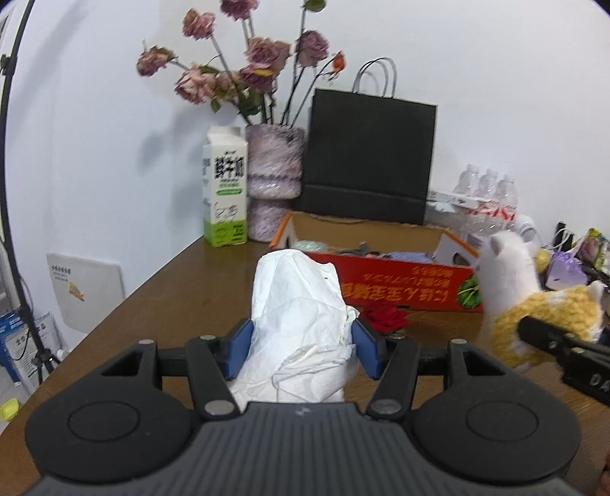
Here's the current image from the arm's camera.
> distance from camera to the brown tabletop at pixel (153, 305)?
32.3 centimeters
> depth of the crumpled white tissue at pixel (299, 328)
14.1 centimeters
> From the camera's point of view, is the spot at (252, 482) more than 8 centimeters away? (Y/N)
N
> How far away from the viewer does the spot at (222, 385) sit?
7.0 centimeters
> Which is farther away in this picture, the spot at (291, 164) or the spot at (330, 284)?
The spot at (291, 164)
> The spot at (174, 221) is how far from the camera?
70.8 centimeters
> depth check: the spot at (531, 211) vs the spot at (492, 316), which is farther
The spot at (531, 211)
